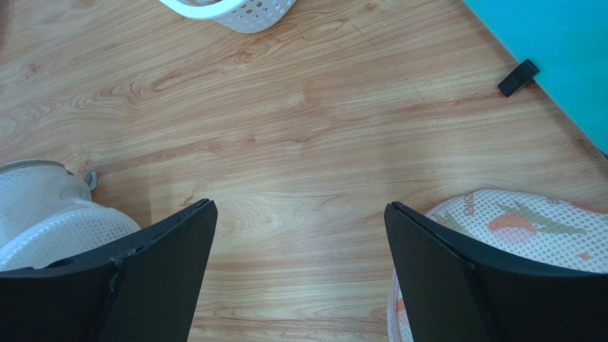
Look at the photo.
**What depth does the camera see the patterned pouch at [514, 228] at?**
I'd estimate 0.23 meters.

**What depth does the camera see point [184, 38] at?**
I'd estimate 0.39 meters.

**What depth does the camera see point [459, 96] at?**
I'd estimate 0.27 meters.

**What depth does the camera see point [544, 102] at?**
I'd estimate 0.24 meters.

